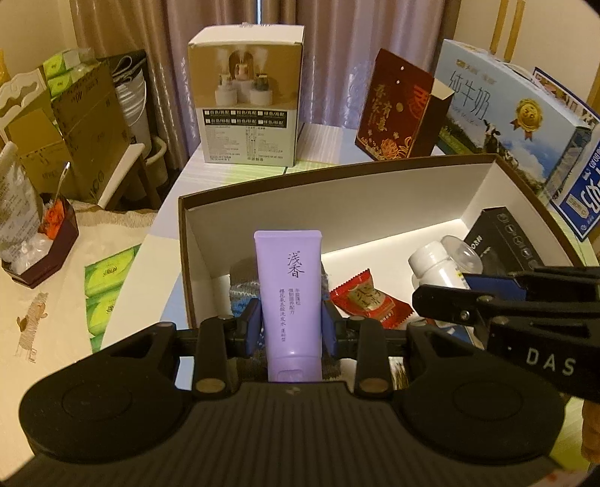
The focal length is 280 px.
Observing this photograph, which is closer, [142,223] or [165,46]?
[142,223]

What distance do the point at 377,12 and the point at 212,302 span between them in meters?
1.18

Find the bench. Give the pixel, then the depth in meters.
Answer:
(323, 144), 0.428 meters

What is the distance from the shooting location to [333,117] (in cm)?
126.3

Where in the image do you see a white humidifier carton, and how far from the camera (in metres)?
(249, 97), 0.302 metres

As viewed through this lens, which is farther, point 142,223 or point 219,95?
point 142,223

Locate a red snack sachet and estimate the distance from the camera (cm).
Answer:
(369, 298), 24.2 cm

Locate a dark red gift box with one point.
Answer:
(394, 109)

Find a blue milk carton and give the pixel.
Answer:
(503, 112)

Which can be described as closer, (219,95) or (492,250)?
(492,250)

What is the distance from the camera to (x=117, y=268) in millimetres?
474

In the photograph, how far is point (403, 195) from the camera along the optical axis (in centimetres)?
25.8

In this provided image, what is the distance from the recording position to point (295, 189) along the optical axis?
0.698 feet

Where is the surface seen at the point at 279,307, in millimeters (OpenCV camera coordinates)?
(-8, 38, 149)

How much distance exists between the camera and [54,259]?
548 millimetres

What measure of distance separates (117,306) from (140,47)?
1.35m

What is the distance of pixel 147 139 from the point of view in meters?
1.16

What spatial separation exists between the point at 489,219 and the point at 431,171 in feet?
0.28

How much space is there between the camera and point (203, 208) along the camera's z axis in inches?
7.80

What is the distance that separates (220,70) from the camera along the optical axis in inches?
10.77

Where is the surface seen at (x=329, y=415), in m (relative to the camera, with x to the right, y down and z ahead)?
(0.008, 0.038, 0.051)

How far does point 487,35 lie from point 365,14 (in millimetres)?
485

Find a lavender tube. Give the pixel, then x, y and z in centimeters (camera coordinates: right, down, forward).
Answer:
(290, 296), at (-0.2, 3.2, 15.2)
